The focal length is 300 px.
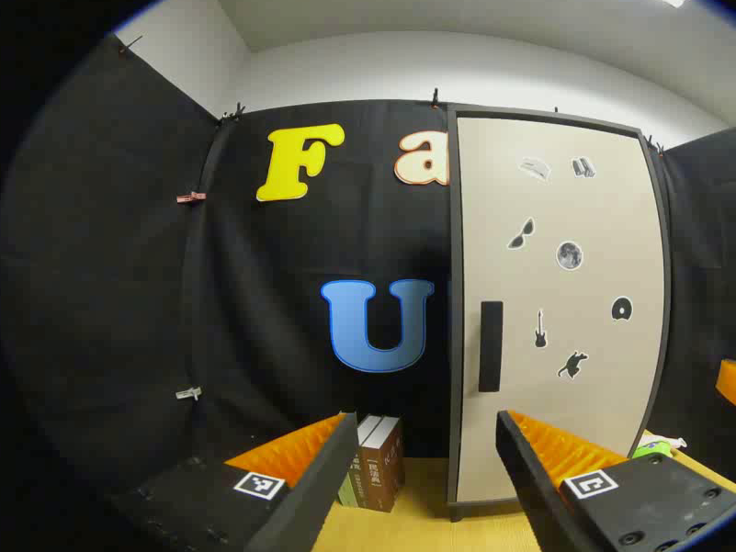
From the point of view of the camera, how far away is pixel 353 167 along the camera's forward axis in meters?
0.895

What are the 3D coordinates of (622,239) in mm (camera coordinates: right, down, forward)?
(385, -68, 323)

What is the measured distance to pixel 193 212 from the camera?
87.0 centimetres

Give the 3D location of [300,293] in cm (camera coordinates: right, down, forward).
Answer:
(-21.0, 5.9, 88.5)

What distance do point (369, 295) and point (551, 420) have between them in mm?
615

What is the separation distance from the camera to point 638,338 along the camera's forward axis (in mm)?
309

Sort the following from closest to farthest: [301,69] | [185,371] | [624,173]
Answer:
[624,173], [185,371], [301,69]

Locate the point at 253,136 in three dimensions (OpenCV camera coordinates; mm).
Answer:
(-458, -584, 937)

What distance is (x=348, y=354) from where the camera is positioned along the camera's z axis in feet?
2.802

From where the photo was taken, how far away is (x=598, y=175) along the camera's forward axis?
0.335 meters

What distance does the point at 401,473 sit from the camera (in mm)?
583

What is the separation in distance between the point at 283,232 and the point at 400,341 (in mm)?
520

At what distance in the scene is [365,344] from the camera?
85.0cm

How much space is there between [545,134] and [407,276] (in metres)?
0.578

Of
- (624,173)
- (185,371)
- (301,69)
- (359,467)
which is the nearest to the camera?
(624,173)

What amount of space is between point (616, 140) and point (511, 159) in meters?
0.225

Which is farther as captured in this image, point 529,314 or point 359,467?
point 359,467

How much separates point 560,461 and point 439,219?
831 millimetres

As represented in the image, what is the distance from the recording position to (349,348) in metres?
0.855

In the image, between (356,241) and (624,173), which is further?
(356,241)

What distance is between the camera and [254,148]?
0.931 metres

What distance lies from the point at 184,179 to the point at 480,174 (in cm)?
93.4

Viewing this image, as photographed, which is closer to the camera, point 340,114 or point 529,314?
point 529,314
